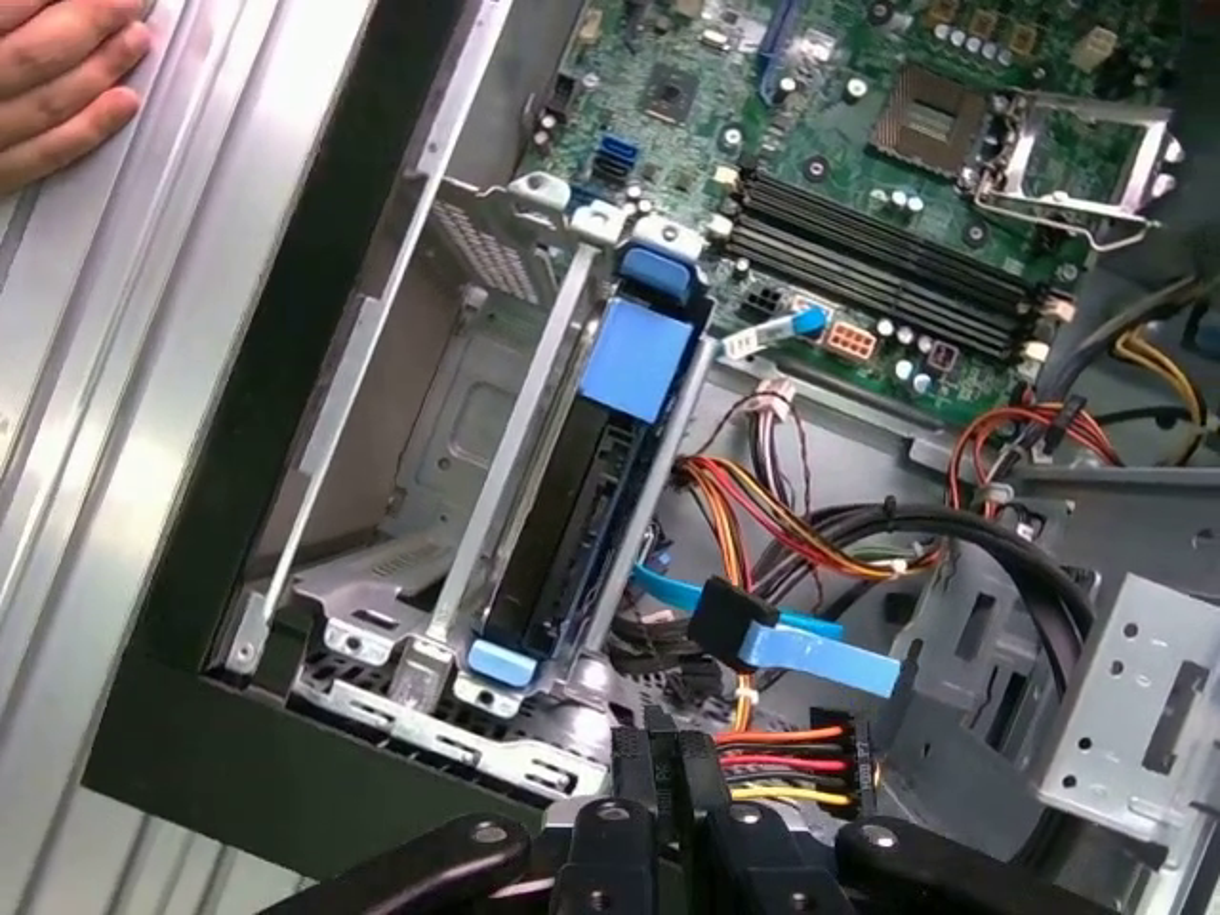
From this vantage point, how far off is the motherboard? Give it in m. approximately 0.325 m
From this vantage point, how far off is the processor chip seen at 929,124? Give it in m. approximately 0.323 m
Tell me if the processor chip seen at 929,124 would slide into a 0.024 m opening without touching the sides. (Y/N) N
